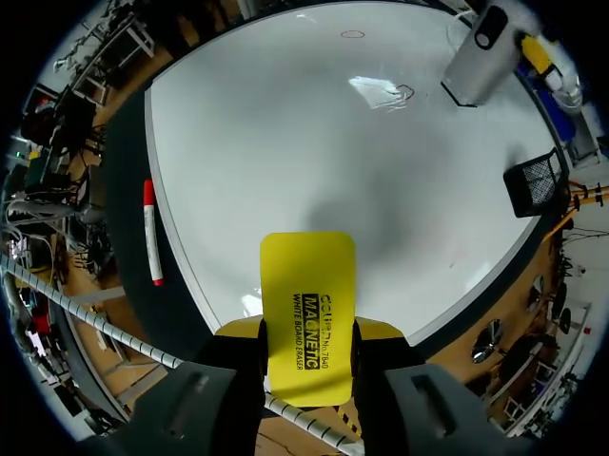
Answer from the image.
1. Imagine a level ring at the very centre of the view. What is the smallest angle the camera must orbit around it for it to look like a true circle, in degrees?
5
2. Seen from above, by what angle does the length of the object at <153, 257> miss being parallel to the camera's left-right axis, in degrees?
79
